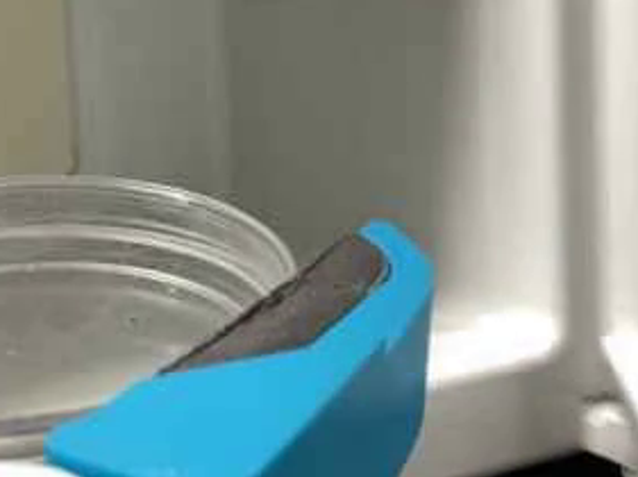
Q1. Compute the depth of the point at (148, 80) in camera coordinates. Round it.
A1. Roughly 49cm from the viewpoint.

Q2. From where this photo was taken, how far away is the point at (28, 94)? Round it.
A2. Looks like 47cm.

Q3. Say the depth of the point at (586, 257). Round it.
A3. I'd estimate 29cm.

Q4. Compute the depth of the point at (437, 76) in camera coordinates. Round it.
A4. Roughly 34cm.

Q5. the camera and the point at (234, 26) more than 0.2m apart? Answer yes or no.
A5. yes

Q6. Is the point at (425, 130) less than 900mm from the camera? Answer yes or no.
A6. yes

